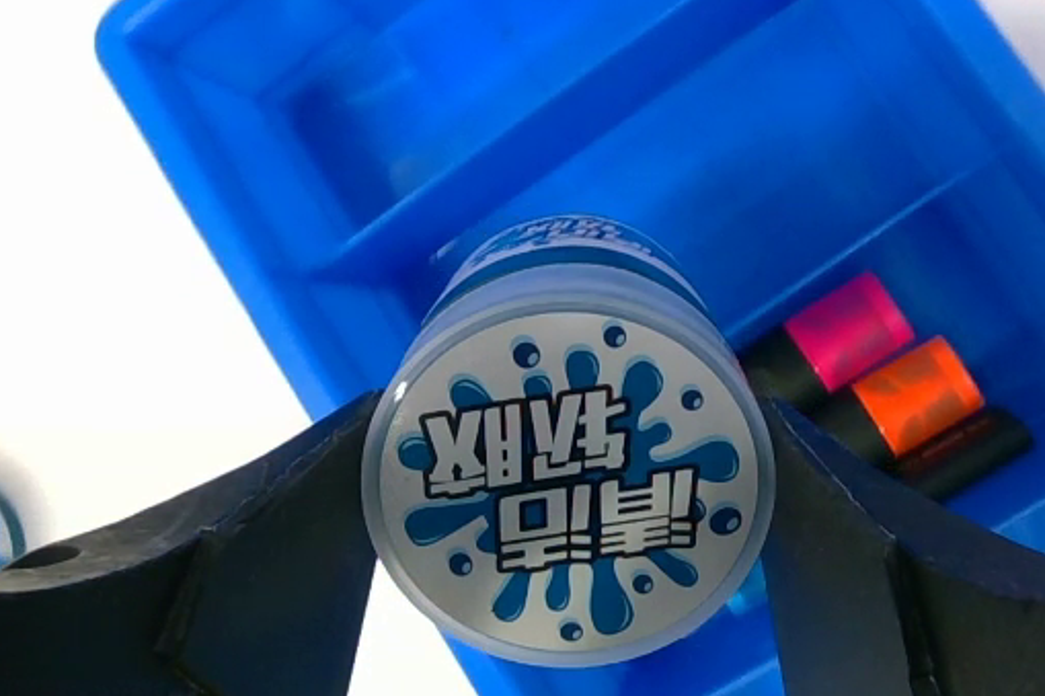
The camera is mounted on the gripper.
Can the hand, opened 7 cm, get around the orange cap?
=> Yes.
